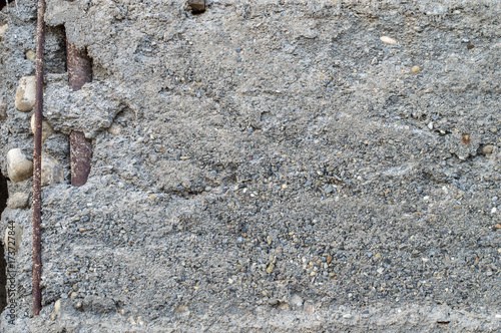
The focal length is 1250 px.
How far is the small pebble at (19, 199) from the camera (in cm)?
145.2
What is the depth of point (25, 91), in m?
1.46
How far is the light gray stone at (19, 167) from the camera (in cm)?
145.1
